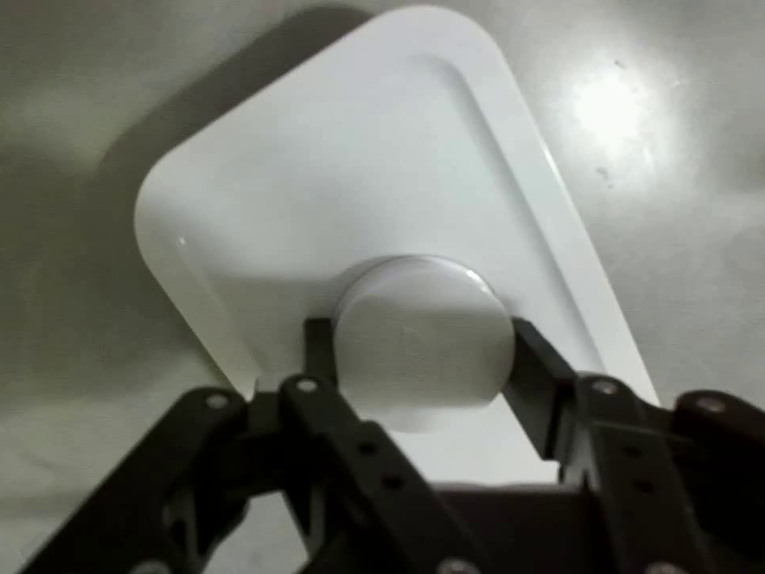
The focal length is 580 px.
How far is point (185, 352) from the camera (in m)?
0.204
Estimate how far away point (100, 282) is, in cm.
19.3
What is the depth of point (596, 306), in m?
0.167
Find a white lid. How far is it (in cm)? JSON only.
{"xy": [324, 183], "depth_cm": 15.2}
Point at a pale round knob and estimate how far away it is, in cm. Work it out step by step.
Pixel: (424, 343)
Edge pixels: (416, 255), (430, 423)
Apparent size = √((430 - 416)² + (423 - 255)²) = 169 px
True size ≈ 4.9 cm
Depth = focal length × true size / apparent size = 580 × 4.9 / 169 = 16.8 cm
